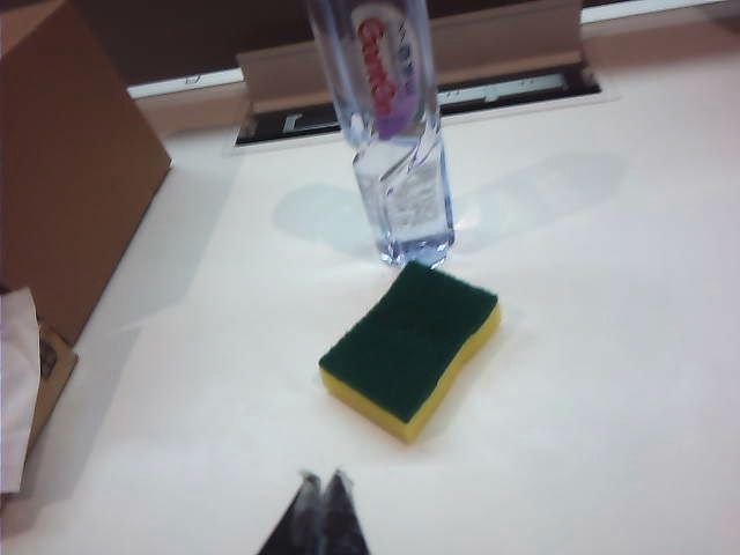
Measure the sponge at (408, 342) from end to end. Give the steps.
Real size ≈ 10.5 cm
Edge pixels: (358, 411), (456, 279)
Size in pixels = sqrt((456 - 358)^2 + (411 - 279)^2) = 164 px
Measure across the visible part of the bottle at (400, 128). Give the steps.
Real size ≈ 5.8 cm
Edge pixels: (345, 136), (439, 124)
Size in pixels = sqrt((439 - 345)^2 + (136 - 124)^2) = 95 px
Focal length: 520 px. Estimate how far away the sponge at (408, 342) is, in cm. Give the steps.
Distance from the camera = focal length * real size / size in pixels = 520 * 10.5 / 164 = 33.3 cm
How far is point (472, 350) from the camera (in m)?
0.333
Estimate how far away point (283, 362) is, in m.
0.364
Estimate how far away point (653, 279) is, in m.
0.352
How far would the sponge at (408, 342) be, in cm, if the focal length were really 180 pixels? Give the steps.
Distance from the camera = focal length * real size / size in pixels = 180 * 10.5 / 164 = 11.5 cm
